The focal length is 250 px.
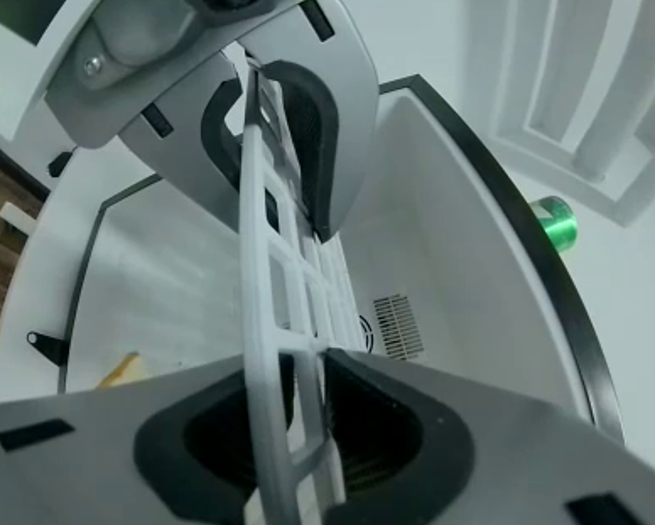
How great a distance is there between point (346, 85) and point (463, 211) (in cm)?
15.2

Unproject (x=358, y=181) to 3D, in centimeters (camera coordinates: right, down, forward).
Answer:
(1.4, -3.6, 11.0)

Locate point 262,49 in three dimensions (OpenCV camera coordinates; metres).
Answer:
(-0.020, -0.067, 0.063)

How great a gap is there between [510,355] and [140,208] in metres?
0.421

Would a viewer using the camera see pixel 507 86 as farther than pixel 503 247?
Yes

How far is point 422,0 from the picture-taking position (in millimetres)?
407

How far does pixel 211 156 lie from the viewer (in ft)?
0.265

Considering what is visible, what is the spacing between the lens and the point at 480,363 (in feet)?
0.758

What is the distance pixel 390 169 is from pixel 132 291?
1.222 ft

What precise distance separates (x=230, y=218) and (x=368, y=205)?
0.290m

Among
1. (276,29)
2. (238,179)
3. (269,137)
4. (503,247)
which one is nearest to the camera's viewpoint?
(276,29)

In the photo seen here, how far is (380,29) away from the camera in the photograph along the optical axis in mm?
465

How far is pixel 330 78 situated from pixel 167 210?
0.301 m

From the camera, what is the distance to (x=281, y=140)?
0.130m

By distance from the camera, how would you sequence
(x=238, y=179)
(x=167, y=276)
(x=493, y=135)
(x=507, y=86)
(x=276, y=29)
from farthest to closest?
(x=493, y=135) → (x=507, y=86) → (x=167, y=276) → (x=238, y=179) → (x=276, y=29)

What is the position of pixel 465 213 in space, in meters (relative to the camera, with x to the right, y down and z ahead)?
(0.109, -0.036, 0.186)

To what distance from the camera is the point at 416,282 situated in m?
0.348

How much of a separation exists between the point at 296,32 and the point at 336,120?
0.114ft

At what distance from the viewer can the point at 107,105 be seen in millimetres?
54

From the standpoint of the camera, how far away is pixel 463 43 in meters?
0.513

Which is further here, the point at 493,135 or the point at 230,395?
the point at 493,135

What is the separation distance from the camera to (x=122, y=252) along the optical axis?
0.928ft
